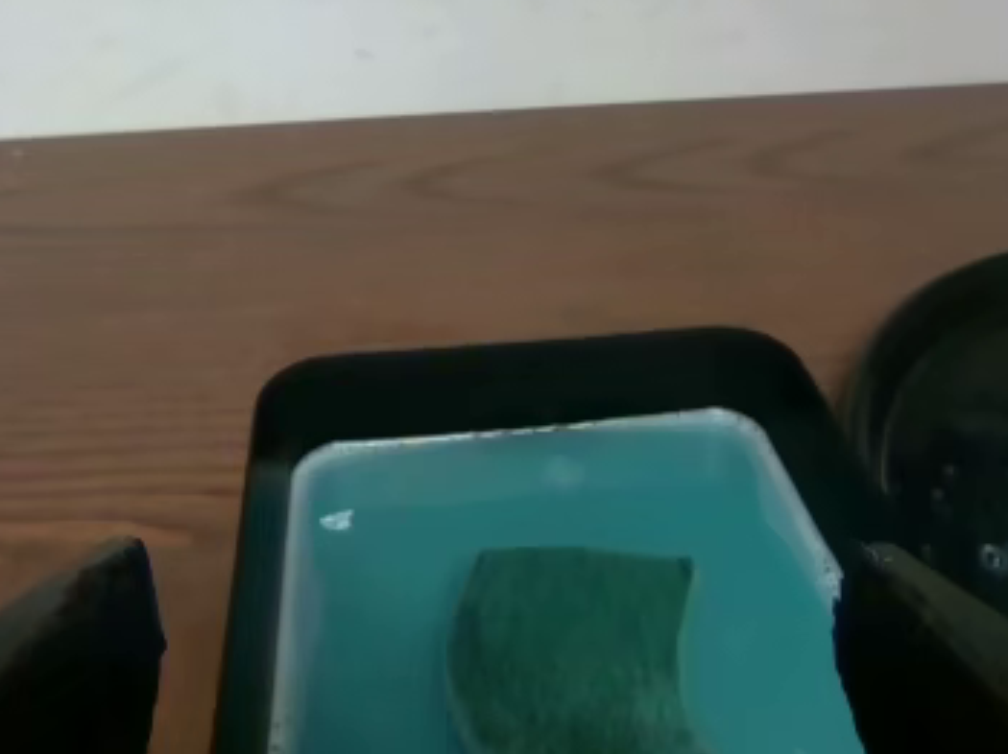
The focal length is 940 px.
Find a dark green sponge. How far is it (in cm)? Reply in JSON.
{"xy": [565, 634], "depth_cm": 24.2}
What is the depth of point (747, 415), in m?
0.34
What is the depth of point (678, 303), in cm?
42.8
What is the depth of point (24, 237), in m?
0.48
